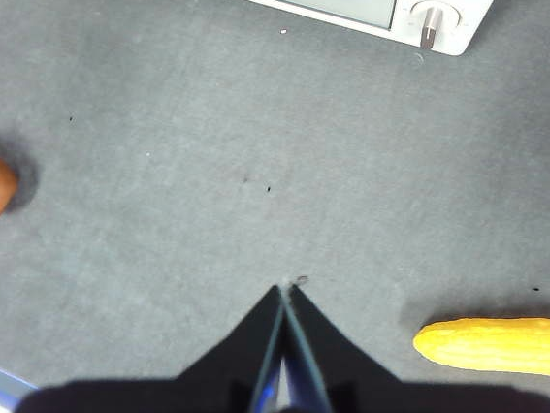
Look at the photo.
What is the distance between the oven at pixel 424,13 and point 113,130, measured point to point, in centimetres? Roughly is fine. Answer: Somewhere around 30 cm.
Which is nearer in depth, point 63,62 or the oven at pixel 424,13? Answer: The oven at pixel 424,13 sits closer.
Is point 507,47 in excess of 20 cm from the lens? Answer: Yep.
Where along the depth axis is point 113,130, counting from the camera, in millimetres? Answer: Around 441 mm.
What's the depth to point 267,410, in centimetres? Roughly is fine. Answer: 10 cm.
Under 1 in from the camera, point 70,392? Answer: Nope.
